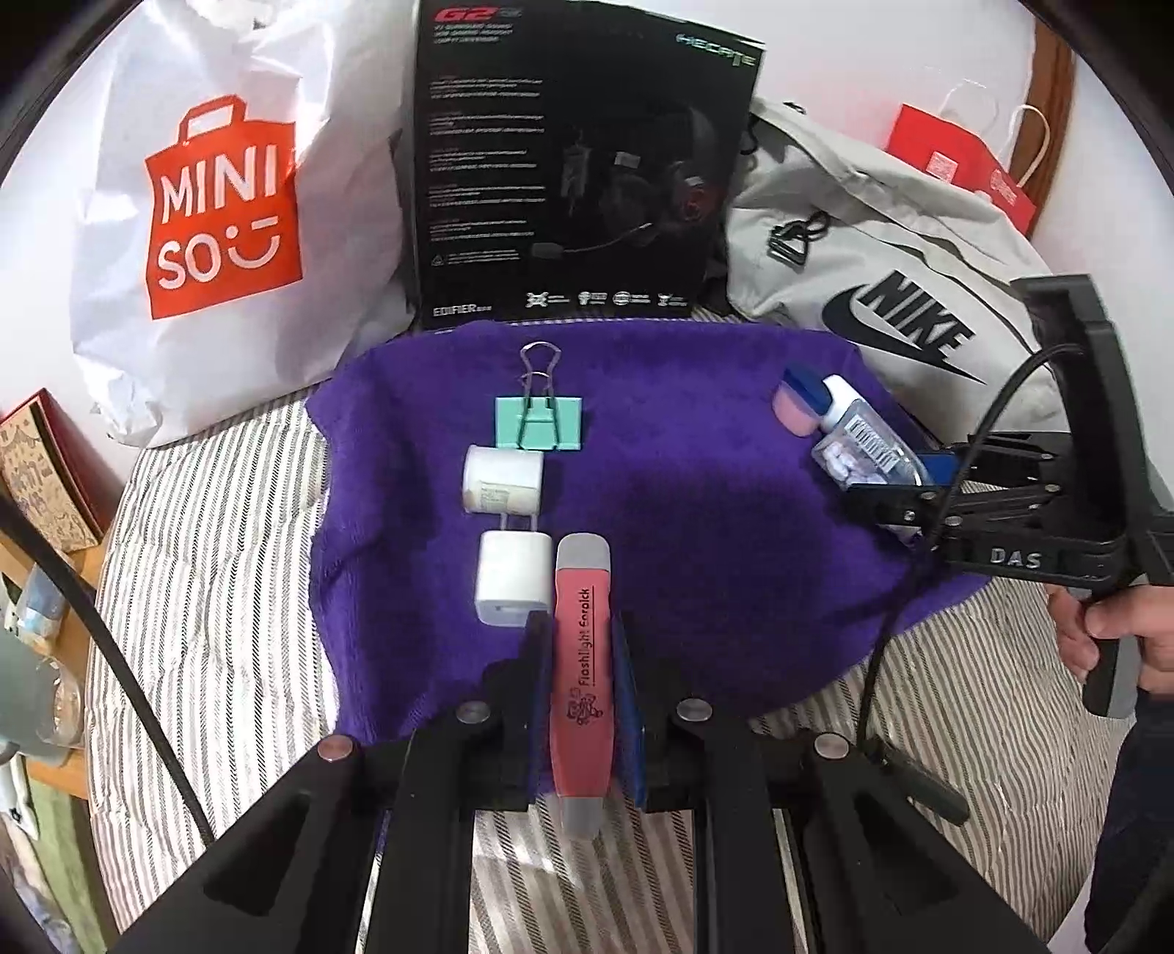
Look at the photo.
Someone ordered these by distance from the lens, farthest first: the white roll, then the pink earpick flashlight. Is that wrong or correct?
correct
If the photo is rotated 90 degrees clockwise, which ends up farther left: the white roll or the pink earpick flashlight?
the pink earpick flashlight
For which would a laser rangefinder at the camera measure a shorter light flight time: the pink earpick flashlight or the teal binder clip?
the pink earpick flashlight
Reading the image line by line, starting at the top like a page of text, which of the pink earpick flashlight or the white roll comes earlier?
the white roll
